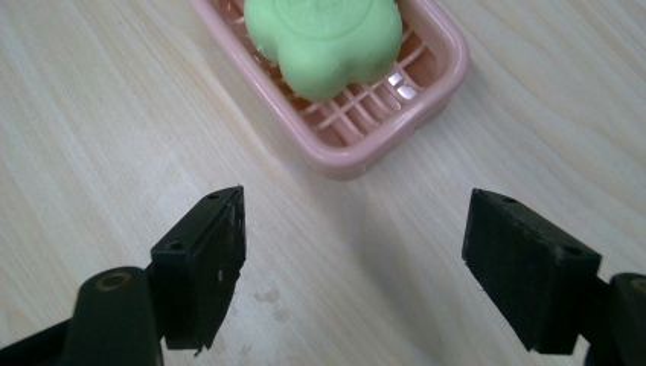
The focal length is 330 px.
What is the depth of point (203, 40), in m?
0.183
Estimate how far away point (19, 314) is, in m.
0.175
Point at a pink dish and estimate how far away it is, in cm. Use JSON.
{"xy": [346, 130], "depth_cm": 16.1}
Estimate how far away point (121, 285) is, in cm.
6.2
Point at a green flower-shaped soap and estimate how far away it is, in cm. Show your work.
Pixel: (331, 40)
Edges: (258, 50), (398, 50)
Span in the image = 398 - 258 = 140 px
Physical span ≈ 5.7 cm
Depth = focal length × physical span / span in the image = 330 × 5.7 / 140 = 13.4 cm
